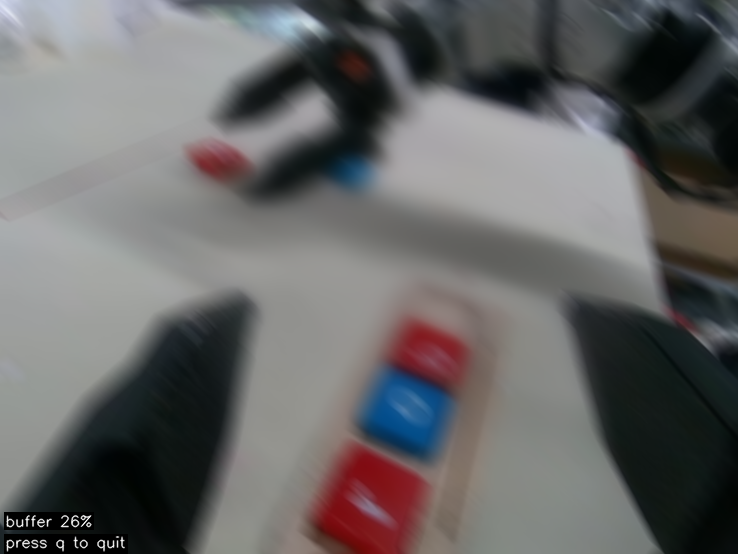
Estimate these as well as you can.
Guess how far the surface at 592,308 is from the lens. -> 0.094 meters
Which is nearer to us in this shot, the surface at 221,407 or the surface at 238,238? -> The surface at 221,407
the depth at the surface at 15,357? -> 0.188 meters
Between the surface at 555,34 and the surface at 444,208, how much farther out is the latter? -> 0.116 meters
